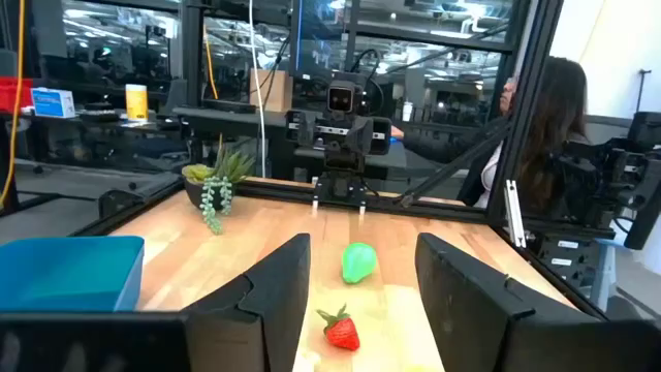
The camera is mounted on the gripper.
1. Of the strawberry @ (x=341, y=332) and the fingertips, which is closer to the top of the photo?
The fingertips are nearer the top of the photo than the strawberry @ (x=341, y=332).
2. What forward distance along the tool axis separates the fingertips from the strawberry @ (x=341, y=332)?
Roughly 17.3 cm ahead of the tips.
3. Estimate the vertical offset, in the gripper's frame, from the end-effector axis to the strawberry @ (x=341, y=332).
Move the gripper 19.7 cm down.
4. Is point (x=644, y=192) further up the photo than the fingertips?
Yes.
